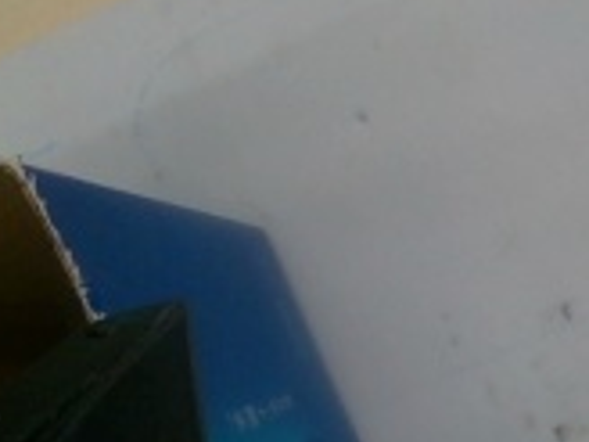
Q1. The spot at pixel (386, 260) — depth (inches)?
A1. 12.8 in.

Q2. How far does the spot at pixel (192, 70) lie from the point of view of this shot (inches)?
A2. 14.0 in.

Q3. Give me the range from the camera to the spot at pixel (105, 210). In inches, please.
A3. 8.7 in.

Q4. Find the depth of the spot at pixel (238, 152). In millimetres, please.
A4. 347 mm.

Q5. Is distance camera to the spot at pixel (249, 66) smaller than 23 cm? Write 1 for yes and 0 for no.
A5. 0

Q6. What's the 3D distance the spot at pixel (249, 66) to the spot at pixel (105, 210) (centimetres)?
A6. 14.6 cm.

